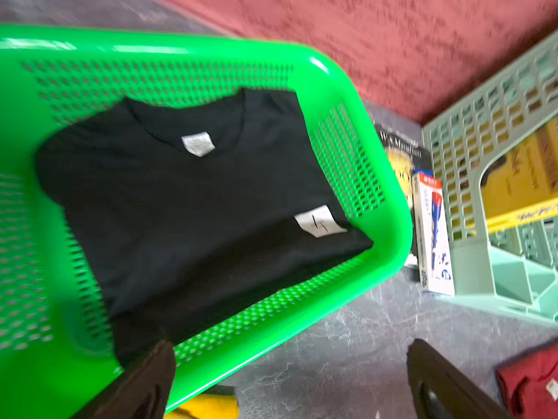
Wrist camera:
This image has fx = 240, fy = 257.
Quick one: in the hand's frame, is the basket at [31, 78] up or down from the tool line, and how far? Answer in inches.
Up by 3.6 in.

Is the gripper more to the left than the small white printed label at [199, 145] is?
Nope.

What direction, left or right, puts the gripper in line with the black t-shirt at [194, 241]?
Left.

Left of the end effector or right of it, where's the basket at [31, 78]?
Left.

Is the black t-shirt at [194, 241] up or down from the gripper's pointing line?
Down.

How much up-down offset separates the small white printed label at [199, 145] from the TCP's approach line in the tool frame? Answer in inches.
Up by 1.1 in.

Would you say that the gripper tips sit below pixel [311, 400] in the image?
Nope.

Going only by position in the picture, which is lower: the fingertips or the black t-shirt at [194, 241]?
The fingertips.

